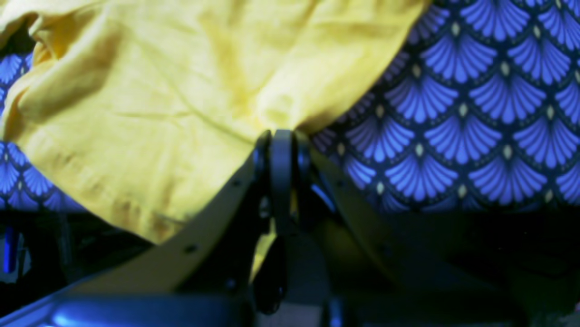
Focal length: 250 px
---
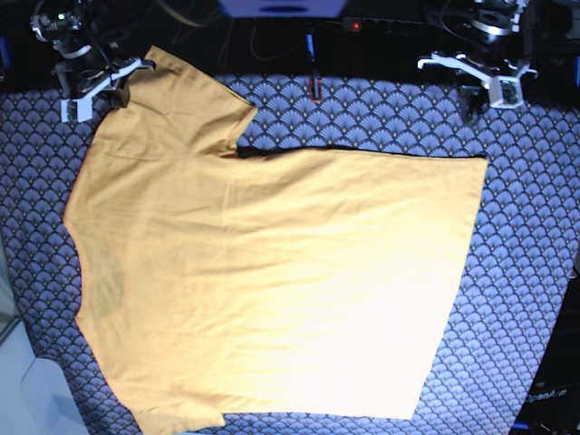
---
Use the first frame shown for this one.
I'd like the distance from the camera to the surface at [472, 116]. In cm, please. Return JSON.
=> {"value_cm": 12.3}
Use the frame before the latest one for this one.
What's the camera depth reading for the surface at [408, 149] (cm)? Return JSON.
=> {"value_cm": 12.7}
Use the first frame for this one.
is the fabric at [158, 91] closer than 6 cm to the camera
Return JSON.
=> {"value": false}
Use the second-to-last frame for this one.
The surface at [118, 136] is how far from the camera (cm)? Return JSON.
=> {"value_cm": 13.6}
